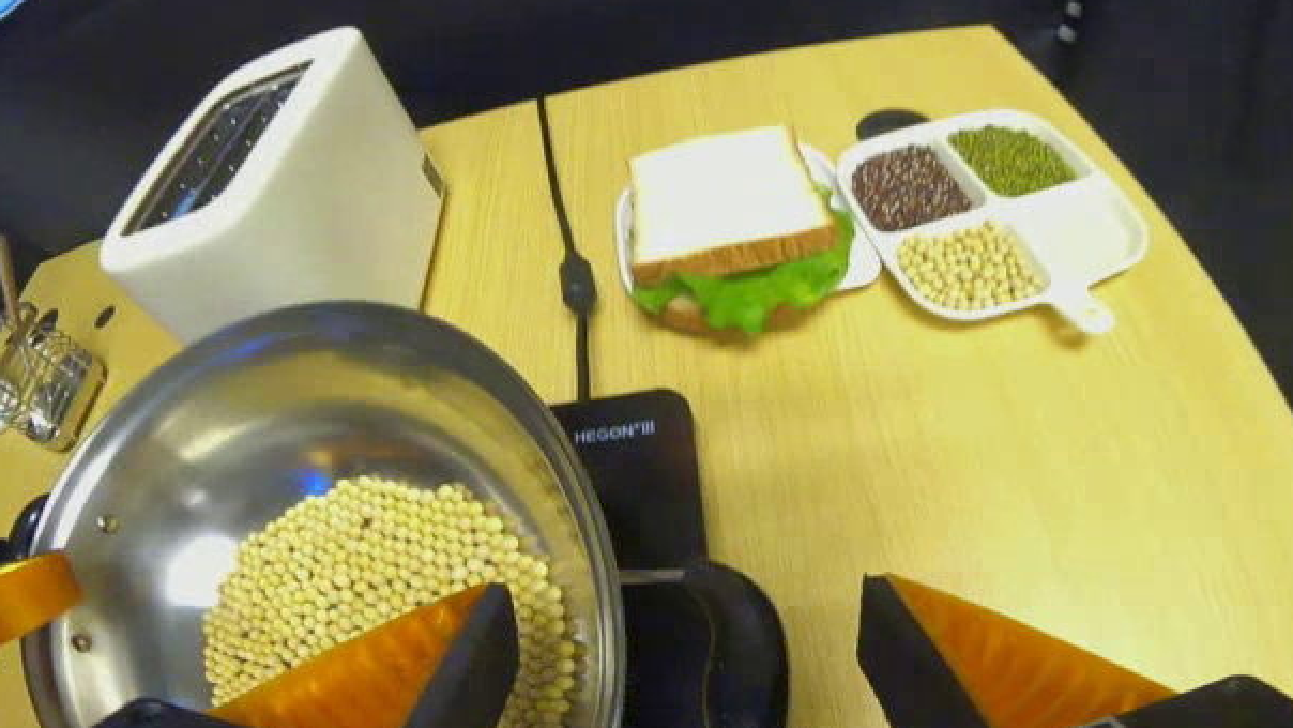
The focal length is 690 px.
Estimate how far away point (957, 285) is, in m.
0.321
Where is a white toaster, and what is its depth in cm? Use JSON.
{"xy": [290, 198], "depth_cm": 29.1}
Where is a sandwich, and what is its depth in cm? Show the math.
Pixel: (735, 230)
Endpoints: (627, 252), (845, 215)
Size in pixels = sqrt((845 - 627)^2 + (252 - 215)^2) = 221 px
True size ≈ 10.8 cm
Distance = focal length * true size / size in pixels = 690 * 10.8 / 221 = 33.7 cm
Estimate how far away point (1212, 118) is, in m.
0.584
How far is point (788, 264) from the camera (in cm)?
32.7
